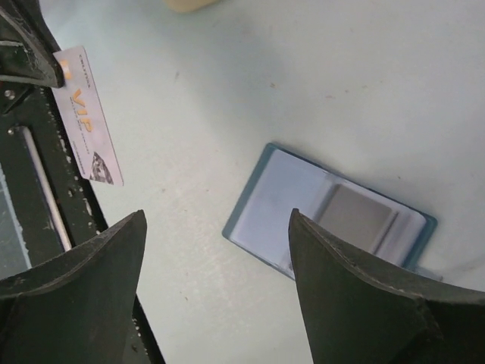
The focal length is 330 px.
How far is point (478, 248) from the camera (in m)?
0.246
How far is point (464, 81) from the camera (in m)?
0.263
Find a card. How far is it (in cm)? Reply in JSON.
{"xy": [76, 95], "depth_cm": 19.9}
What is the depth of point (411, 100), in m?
0.277
